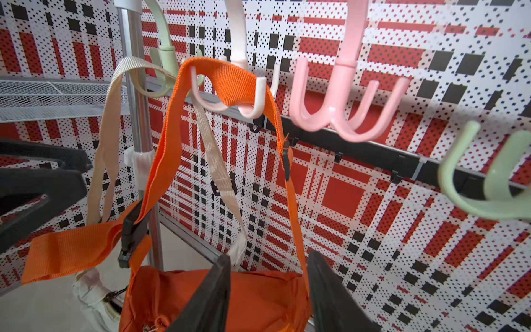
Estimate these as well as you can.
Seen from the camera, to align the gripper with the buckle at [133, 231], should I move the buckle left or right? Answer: right
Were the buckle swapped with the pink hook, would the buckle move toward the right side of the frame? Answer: yes
